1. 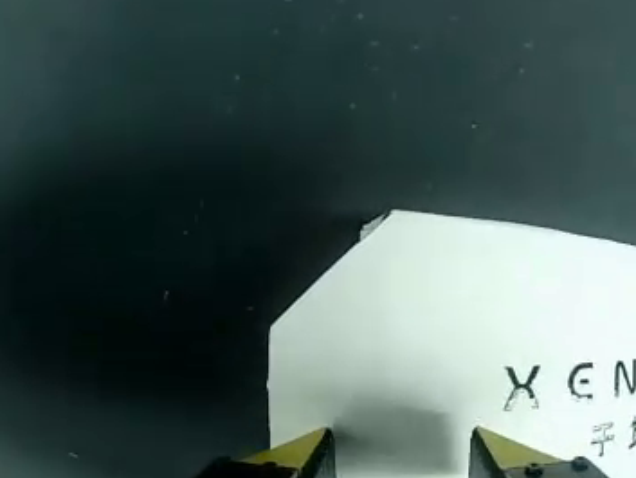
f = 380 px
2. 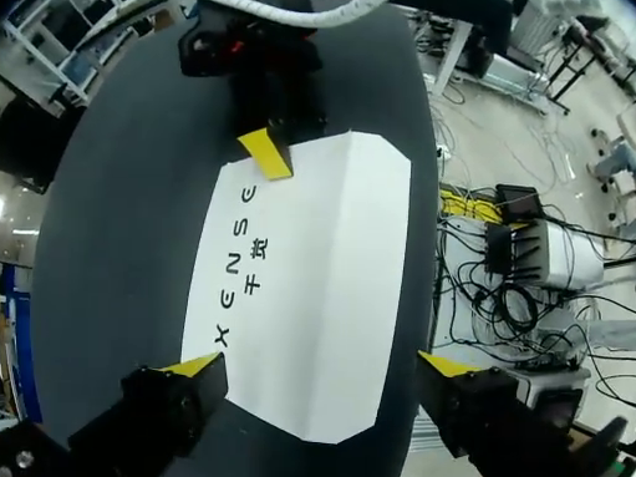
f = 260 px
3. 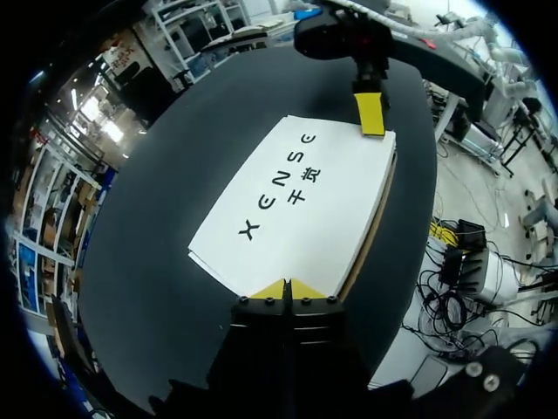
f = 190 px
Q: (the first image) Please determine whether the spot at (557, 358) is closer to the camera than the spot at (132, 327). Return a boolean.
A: True
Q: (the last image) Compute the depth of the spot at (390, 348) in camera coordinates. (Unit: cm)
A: 59.1 cm.
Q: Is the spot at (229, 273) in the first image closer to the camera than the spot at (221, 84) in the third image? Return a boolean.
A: True
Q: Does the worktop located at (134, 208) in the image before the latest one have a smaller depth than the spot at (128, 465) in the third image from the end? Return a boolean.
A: False
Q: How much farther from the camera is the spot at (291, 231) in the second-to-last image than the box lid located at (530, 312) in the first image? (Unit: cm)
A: 4.3 cm.
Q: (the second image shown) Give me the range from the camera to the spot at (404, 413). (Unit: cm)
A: 20.4 cm.
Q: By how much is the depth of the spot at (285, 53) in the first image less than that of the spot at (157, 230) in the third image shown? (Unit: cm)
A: 7.8 cm.
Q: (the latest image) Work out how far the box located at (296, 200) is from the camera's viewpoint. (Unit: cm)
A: 15.3 cm.
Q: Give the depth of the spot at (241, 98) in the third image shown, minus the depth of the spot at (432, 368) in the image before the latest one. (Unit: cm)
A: 24.6 cm.
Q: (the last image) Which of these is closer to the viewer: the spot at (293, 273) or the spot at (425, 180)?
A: The spot at (293, 273).
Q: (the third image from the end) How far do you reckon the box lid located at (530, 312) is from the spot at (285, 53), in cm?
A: 15.4 cm.
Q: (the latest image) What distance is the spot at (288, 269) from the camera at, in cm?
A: 12.9 cm.
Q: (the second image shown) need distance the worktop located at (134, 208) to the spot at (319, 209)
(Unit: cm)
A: 27.4 cm.
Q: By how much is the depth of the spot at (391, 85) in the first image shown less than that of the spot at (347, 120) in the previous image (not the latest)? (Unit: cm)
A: 12.1 cm.
